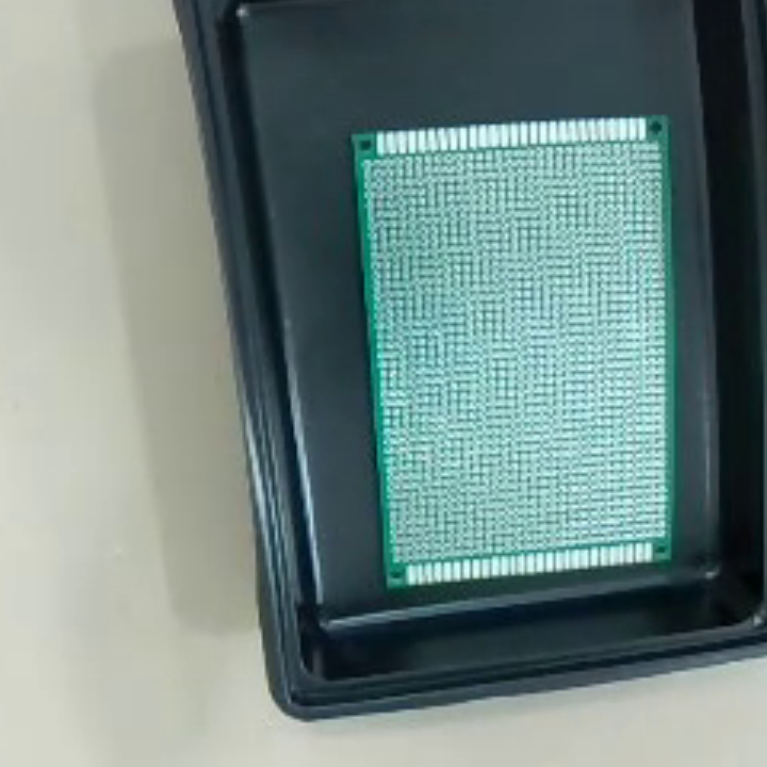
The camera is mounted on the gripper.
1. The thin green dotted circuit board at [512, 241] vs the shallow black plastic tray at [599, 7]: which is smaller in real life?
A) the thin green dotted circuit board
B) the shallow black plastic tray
A
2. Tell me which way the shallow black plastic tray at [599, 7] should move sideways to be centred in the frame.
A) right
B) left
B
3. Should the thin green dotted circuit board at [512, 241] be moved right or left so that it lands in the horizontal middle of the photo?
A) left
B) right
A
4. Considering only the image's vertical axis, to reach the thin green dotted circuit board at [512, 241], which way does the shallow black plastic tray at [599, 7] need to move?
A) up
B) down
B
